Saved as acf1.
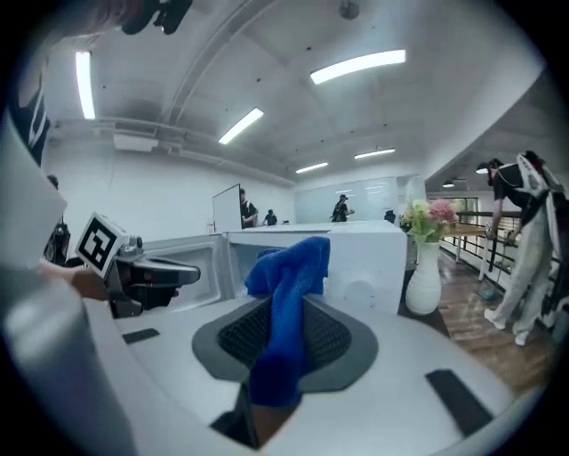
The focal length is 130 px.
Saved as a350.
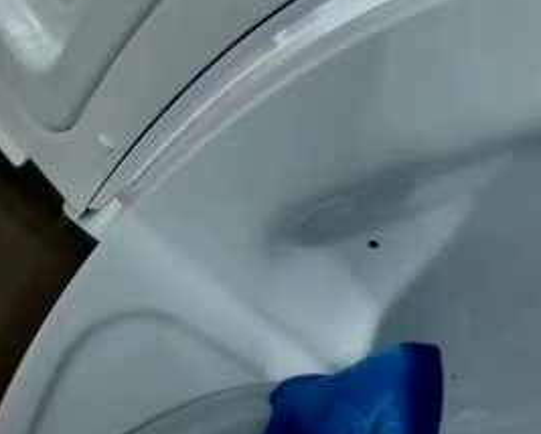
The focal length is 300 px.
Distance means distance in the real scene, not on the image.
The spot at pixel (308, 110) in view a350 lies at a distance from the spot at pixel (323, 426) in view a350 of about 0.10 m.
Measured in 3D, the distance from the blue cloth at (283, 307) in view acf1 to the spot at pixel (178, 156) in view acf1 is 4.18 m.
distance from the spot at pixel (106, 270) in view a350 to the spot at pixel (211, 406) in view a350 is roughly 0.06 m
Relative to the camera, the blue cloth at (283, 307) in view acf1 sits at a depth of 0.09 m.
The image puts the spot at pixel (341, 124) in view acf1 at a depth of 3.10 m.
